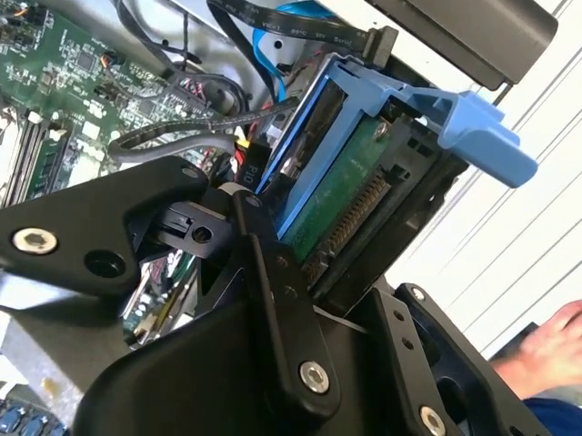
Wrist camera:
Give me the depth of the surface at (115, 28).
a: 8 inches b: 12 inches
b: 12 inches
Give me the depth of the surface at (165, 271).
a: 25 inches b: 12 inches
b: 12 inches
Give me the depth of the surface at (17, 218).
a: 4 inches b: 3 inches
b: 3 inches
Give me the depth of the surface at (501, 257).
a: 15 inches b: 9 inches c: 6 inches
a: 15 inches
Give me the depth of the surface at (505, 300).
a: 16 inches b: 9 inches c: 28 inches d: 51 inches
a: 16 inches
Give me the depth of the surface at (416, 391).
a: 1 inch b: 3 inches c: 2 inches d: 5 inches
b: 3 inches
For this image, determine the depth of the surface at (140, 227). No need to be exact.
4 inches.
